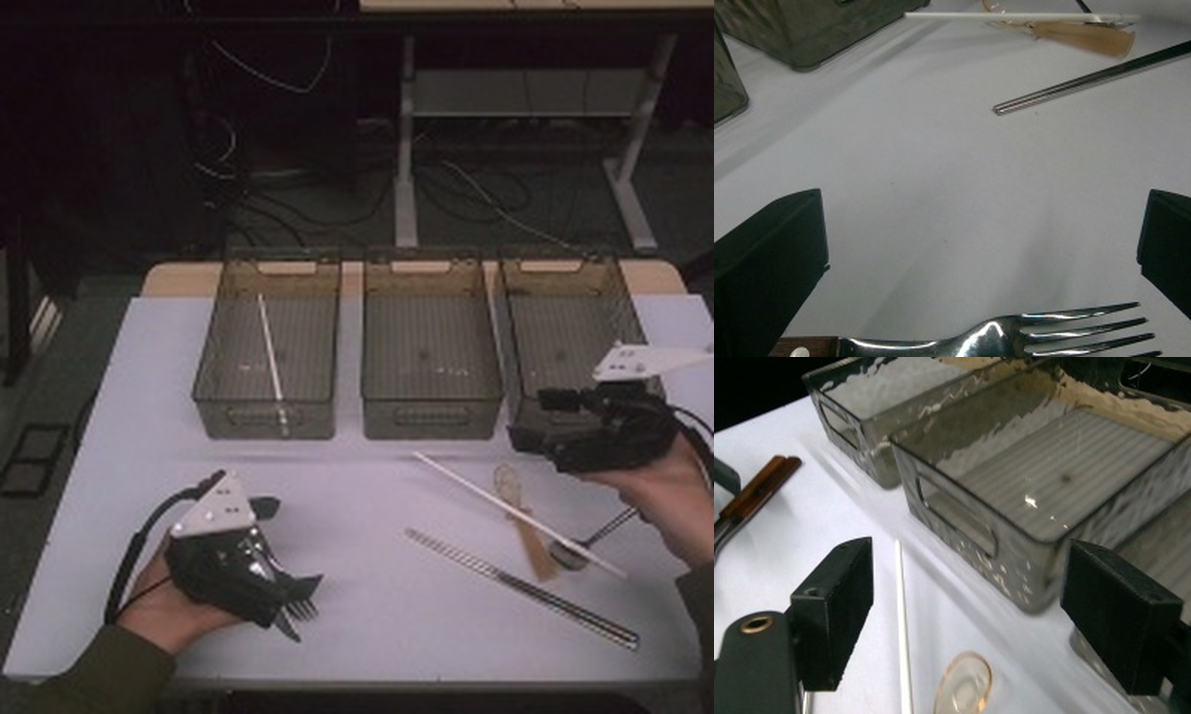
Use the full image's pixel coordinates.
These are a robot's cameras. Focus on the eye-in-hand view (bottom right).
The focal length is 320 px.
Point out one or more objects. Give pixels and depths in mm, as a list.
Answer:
- white stick [900, 631]: 214 mm

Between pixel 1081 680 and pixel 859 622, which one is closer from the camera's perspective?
pixel 859 622

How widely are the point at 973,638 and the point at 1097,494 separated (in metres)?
0.169

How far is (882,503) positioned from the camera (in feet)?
1.006

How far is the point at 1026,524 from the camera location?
0.270 metres

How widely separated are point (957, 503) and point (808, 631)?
5.97 inches

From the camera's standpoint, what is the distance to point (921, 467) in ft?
0.720

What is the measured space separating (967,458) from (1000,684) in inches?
8.04

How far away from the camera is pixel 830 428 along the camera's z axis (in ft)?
1.151

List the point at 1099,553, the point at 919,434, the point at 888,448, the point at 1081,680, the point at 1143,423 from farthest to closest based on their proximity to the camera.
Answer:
the point at 1143,423 > the point at 888,448 > the point at 919,434 > the point at 1081,680 > the point at 1099,553

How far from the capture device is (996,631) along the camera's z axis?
0.211 meters

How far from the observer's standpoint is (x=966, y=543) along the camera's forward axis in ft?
0.758

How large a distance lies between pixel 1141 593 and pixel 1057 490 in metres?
0.235

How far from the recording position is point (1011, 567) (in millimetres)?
197

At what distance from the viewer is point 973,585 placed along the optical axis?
0.236 metres

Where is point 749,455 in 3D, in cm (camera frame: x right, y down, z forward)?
(-25.7, -10.1, 39.4)

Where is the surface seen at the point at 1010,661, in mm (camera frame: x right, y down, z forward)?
(35, 77, 198)

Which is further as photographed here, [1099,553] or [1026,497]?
[1026,497]
